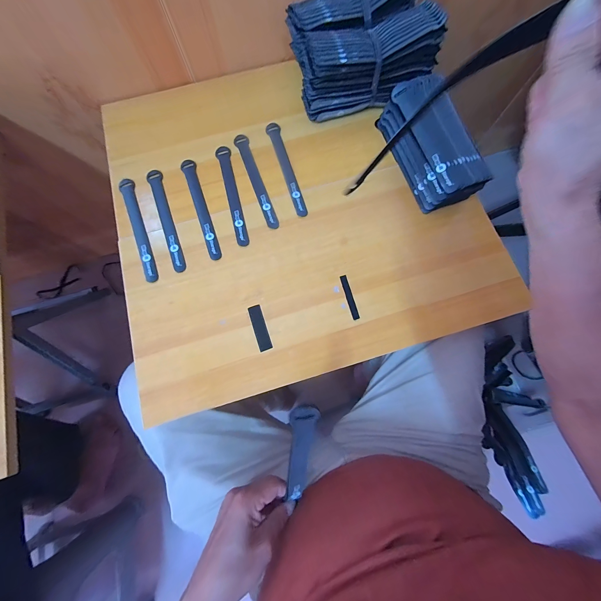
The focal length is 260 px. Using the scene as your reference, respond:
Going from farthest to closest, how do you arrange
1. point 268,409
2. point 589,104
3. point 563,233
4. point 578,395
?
point 268,409 → point 578,395 → point 563,233 → point 589,104

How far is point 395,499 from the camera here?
0.951 feet

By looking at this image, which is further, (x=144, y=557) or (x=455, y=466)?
(x=144, y=557)

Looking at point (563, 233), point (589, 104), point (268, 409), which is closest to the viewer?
point (589, 104)

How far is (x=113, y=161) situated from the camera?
48.4 cm

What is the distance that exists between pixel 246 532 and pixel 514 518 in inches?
25.71

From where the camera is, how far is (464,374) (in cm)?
42.3

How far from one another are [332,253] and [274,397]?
453 millimetres

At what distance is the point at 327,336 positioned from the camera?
38.6cm

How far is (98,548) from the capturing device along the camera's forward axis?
0.63 m

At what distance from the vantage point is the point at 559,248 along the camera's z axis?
0.21 m

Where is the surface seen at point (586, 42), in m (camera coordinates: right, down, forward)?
(0.176, -0.158, 0.159)

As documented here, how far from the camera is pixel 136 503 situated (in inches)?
30.21

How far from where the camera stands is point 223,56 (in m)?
0.49

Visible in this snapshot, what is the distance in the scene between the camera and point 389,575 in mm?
229

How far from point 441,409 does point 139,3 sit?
787 mm

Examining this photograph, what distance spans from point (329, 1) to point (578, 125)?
45.5 cm

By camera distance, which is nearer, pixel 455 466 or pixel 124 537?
pixel 455 466

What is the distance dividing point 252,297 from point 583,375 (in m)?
0.39

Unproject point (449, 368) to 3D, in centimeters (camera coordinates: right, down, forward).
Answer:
(24.3, 11.2, 42.3)

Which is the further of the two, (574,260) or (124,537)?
(124,537)

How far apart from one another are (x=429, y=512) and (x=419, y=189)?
1.430 feet

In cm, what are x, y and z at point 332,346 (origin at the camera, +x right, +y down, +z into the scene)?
(4.8, 6.8, 38.3)
